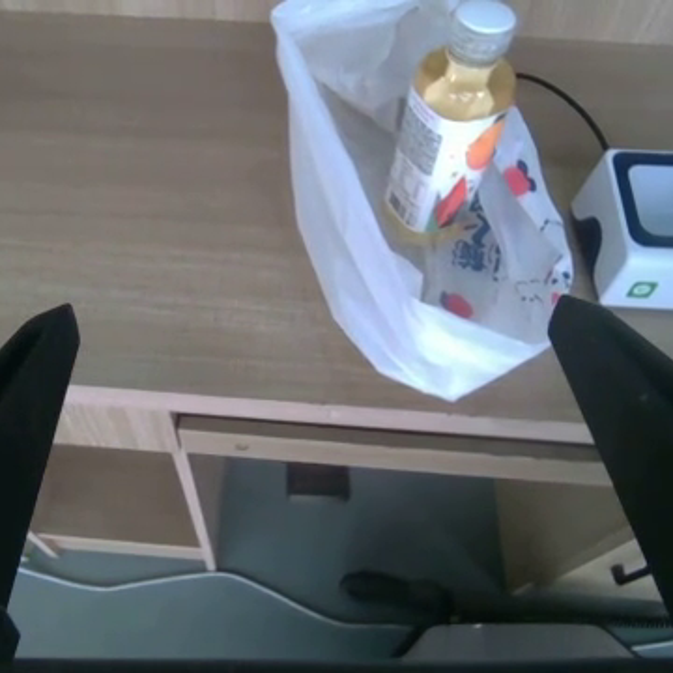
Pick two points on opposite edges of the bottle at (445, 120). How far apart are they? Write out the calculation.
Actual size ≈ 6.8 cm
Edges: (403, 106), (497, 139)
Apparent size = √((497 − 403)² + (139 − 106)²) = 100 px
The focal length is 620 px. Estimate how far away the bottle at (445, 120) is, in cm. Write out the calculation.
Distance from the camera = focal length × actual size ÷ apparent size = 620 × 6.8 ÷ 100 = 42.2 cm
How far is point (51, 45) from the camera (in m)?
0.645
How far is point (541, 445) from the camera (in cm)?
50.2
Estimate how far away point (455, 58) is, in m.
0.391
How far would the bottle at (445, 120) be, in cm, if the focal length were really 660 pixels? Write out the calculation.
Distance from the camera = focal length × actual size ÷ apparent size = 660 × 6.8 ÷ 100 = 44.9 cm
